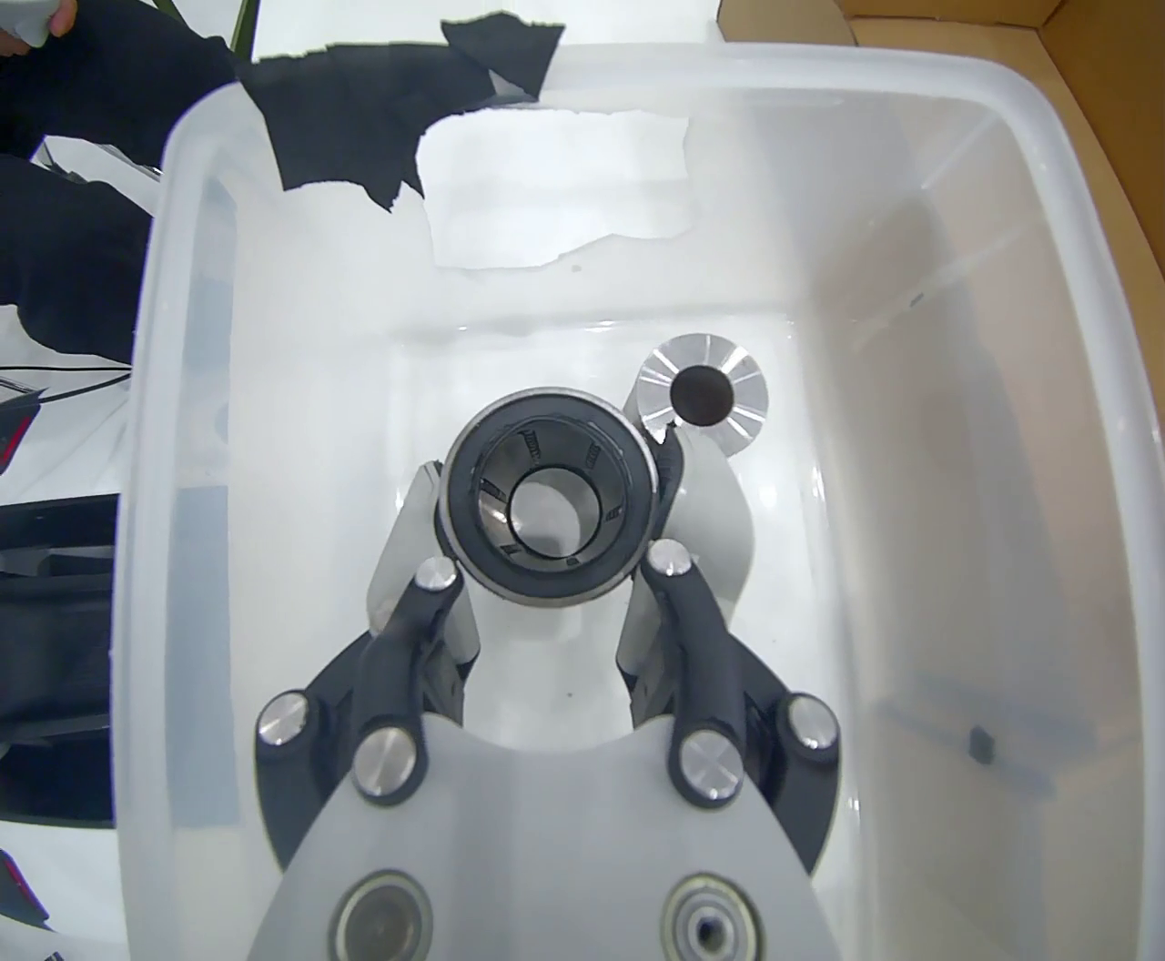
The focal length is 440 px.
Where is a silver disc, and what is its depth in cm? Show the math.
Location: (701, 395)
Edges: (636, 378), (768, 404)
Size in the image = sqrt((768 - 636)**2 + (404 - 378)**2) = 135 px
True size ~ 3.8 cm
Depth = focal length * true size / size in the image = 440 * 3.8 / 135 = 12.4 cm
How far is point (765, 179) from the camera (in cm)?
11.4
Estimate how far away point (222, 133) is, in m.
0.090
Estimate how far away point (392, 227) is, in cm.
12.4
